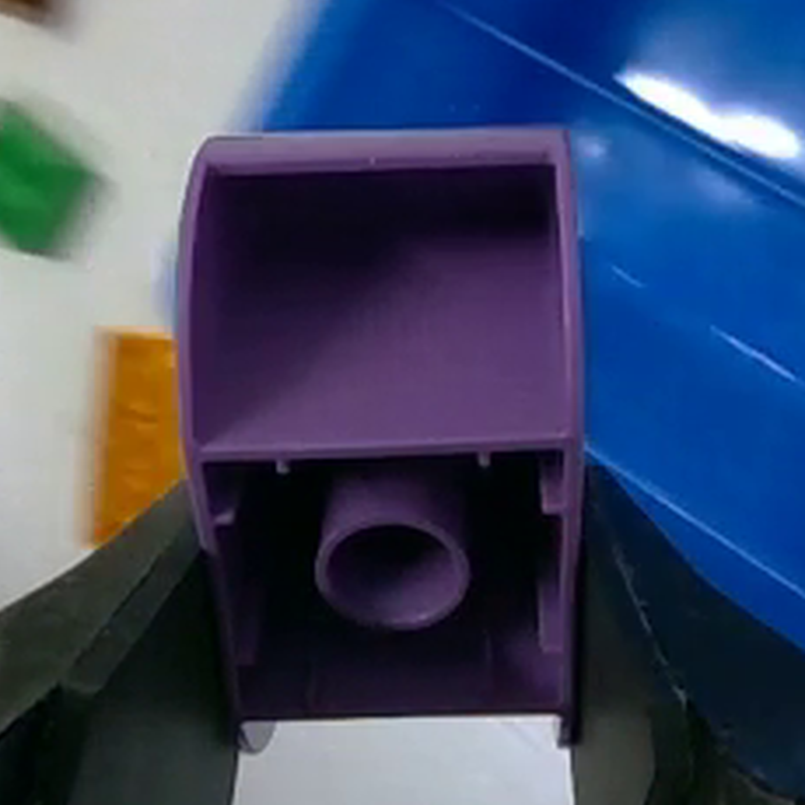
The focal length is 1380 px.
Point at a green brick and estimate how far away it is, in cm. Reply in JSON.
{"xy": [29, 187], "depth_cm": 41.2}
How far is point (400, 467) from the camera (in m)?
0.118
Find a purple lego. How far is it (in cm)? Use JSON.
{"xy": [379, 281], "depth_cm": 11.9}
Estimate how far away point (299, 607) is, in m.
0.133
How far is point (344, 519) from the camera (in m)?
0.116
